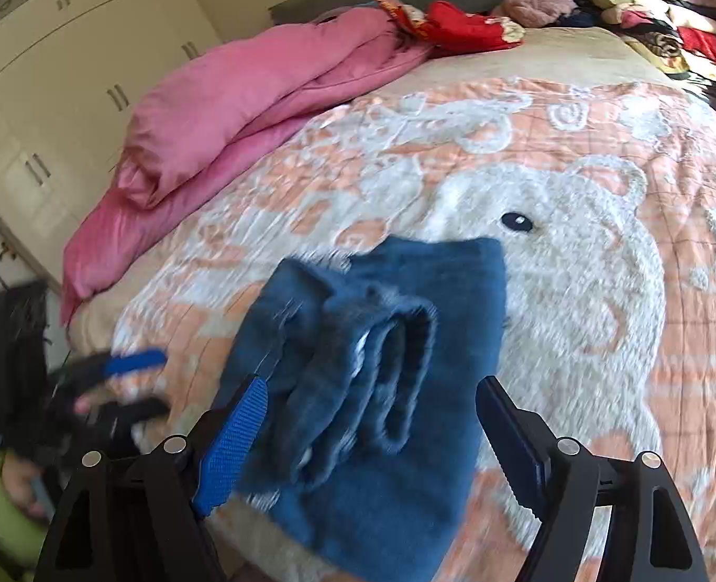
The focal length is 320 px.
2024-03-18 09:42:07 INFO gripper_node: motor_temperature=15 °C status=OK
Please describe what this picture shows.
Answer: The picture shows a folded blue denim item lying on a bed with a peach-and-white patterned cover, with black gripper fingers in the foreground, a bunched pink duvet behind and pale cabinets to the left.
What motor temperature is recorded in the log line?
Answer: The recorded motor temperature is 15 °C.
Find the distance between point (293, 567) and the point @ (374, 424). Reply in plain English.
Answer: The actual distance between point (293, 567) and the point @ (374, 424) is close to 14 cm.
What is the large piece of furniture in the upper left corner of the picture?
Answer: It is a pale cabinet with dark bar handles.
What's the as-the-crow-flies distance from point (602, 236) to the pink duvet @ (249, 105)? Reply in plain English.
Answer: distance from point (602, 236) to the pink duvet @ (249, 105) is roughly 63 cm
